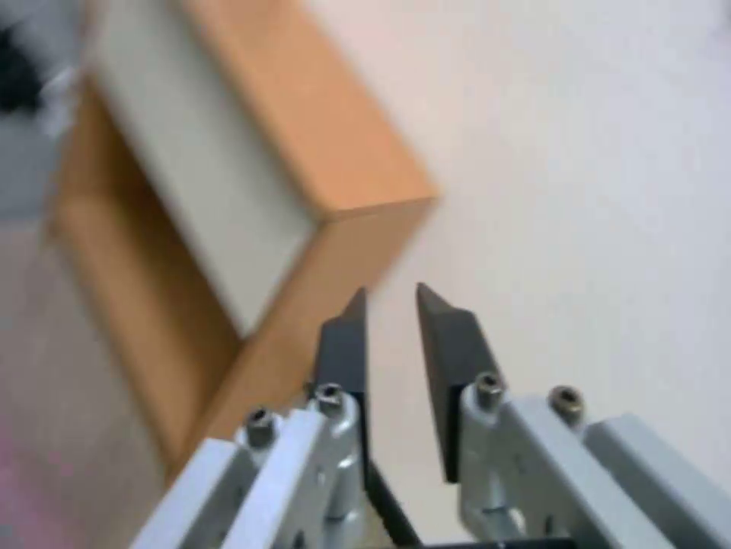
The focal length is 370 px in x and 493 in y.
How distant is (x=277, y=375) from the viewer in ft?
1.873

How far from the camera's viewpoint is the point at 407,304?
0.712m

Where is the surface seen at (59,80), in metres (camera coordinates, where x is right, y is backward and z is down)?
(-0.721, -0.873, -0.349)

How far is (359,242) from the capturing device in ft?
1.553

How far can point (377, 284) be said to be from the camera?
0.691 m

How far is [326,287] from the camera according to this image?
0.478 meters

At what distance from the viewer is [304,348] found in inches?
23.12

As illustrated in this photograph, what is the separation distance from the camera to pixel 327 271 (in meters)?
0.445

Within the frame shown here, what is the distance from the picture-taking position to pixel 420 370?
2.381 feet

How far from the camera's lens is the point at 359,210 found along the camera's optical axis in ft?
1.342
